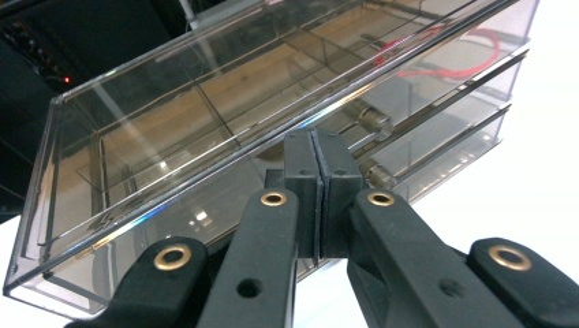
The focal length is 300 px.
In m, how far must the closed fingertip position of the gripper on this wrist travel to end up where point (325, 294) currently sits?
0.087

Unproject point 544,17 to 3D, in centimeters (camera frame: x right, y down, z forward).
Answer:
(24.7, -14.3, 28.7)

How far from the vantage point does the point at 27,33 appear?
1362 millimetres

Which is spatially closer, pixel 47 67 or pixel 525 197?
pixel 525 197

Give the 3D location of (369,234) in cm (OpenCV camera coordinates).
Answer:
(1.9, 1.6, 6.9)

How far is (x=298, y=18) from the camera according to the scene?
211 mm

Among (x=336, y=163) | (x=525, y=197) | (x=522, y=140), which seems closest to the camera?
(x=336, y=163)

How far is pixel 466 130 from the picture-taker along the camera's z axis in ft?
0.541

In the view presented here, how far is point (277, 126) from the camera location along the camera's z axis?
0.098 metres

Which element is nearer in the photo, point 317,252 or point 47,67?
point 317,252

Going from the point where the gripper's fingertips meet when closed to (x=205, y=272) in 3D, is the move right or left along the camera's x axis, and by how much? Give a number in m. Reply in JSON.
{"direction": "left", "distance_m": 0.027}

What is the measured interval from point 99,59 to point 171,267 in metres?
1.823

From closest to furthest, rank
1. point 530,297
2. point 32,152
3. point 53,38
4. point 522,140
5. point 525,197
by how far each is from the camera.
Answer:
1. point 530,297
2. point 525,197
3. point 522,140
4. point 32,152
5. point 53,38

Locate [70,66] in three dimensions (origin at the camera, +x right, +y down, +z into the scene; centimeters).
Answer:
(-111.4, -49.7, 149.2)

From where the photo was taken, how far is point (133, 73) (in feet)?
0.598

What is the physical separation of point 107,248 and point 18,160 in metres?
1.371

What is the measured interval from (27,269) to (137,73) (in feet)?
0.431

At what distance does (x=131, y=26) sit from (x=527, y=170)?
5.628ft

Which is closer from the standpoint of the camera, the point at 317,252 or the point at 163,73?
the point at 317,252

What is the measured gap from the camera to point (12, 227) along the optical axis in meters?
0.270

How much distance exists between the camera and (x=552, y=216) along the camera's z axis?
0.161 metres

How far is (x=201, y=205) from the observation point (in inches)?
4.20

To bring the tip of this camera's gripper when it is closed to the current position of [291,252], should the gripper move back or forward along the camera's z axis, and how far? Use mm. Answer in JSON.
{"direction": "back", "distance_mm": 52}

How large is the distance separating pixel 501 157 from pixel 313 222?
17.0 centimetres

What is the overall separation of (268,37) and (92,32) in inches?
64.41

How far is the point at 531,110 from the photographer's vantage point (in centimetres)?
21.4

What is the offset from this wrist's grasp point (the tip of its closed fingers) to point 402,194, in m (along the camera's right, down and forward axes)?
(0.054, 0.015, 0.057)
